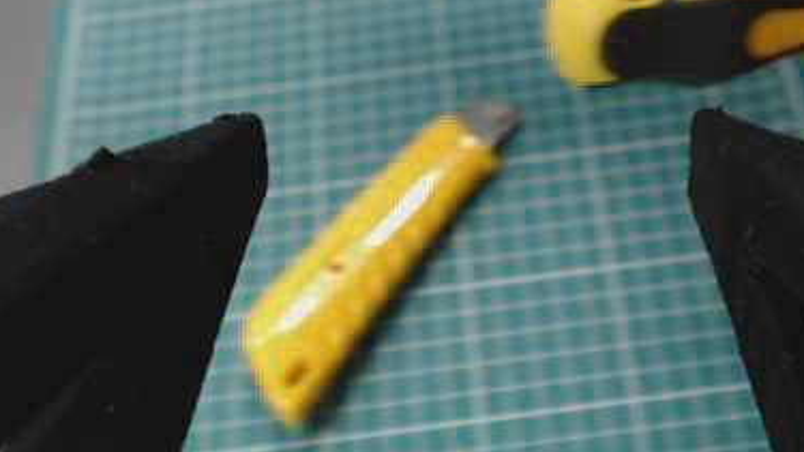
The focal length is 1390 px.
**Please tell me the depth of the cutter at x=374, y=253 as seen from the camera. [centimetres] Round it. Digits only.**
46

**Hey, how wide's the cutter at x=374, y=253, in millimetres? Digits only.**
34

